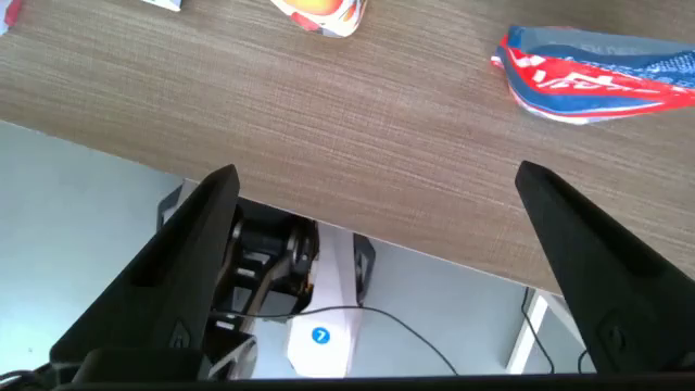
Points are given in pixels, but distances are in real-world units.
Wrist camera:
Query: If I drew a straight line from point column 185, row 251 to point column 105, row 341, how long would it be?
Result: 24 millimetres
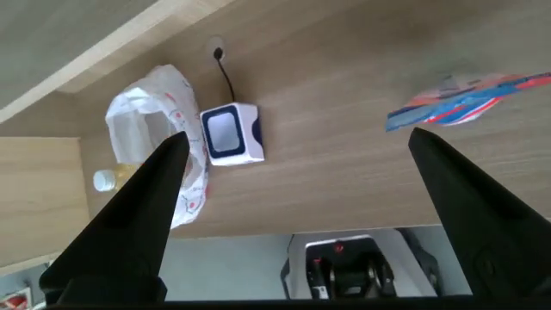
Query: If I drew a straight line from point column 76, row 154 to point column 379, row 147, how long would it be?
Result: 892 millimetres
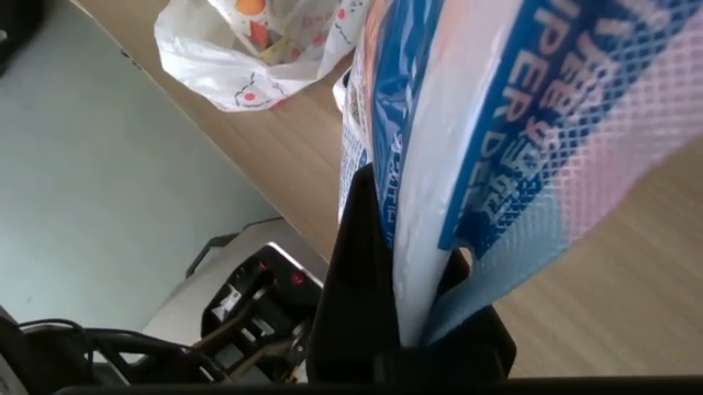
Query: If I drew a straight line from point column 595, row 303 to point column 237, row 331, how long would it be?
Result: 860 millimetres
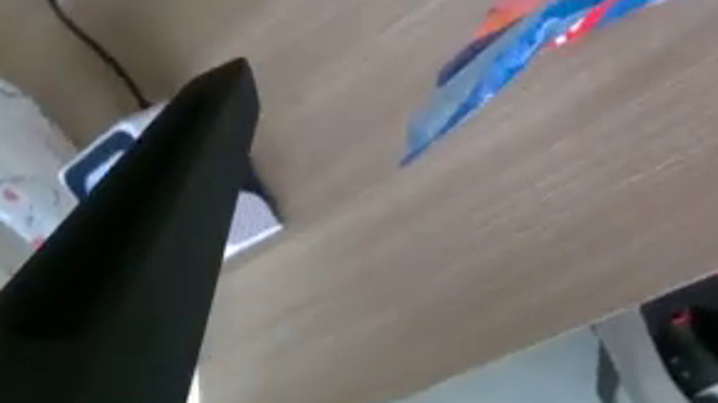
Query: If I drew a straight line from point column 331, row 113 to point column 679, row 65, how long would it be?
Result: 224 millimetres
